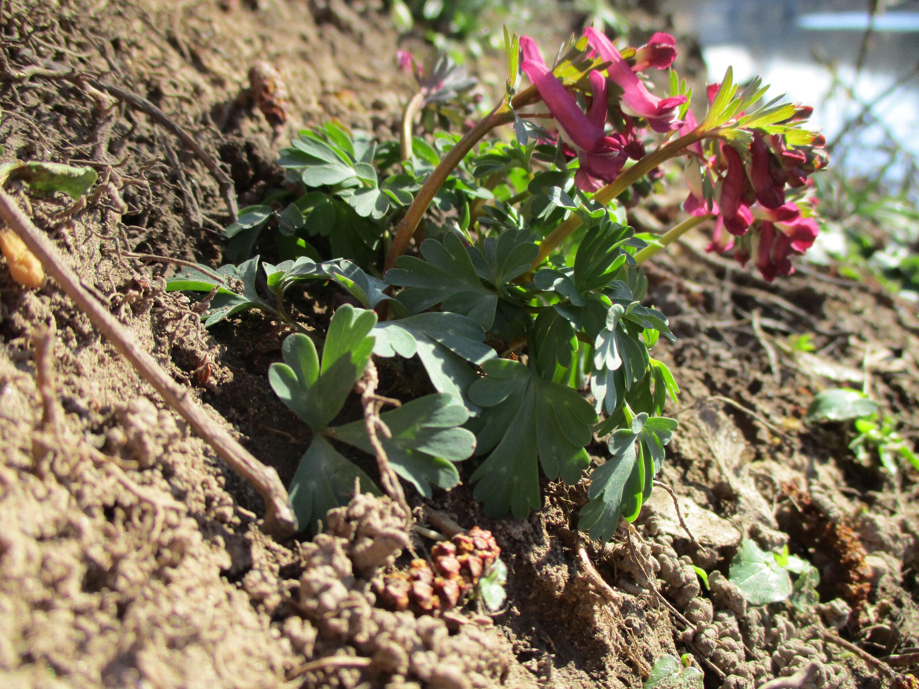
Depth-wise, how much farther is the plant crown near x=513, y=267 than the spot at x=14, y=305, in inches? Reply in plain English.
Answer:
About 1.4 inches further away.
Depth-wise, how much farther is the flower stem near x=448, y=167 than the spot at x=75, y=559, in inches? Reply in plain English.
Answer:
About 2.6 inches further away.
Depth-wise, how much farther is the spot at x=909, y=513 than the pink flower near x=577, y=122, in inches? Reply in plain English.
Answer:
About 2.4 inches further away.
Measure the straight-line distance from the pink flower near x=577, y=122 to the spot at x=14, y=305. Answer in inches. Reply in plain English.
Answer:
4.8 inches or so.
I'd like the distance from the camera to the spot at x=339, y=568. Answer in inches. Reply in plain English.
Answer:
Looks like 5.7 inches.
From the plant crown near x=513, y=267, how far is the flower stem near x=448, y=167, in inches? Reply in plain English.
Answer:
Close to 1.2 inches.
